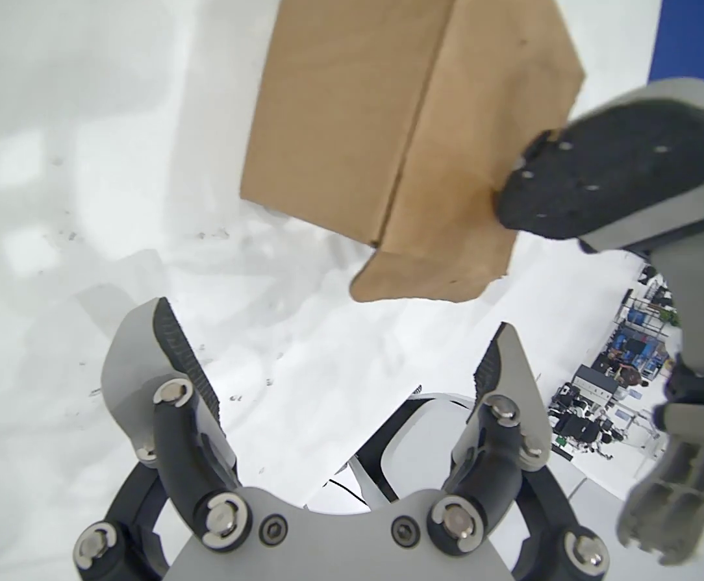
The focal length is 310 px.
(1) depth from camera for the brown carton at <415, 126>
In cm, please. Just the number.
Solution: 7.4
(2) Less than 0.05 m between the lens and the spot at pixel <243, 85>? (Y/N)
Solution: N
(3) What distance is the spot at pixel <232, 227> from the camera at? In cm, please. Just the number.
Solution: 13.2
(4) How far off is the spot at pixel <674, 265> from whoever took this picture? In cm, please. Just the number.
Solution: 10.5
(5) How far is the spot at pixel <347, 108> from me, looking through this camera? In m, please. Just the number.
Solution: 0.087
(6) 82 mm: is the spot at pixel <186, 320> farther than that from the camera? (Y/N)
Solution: Y
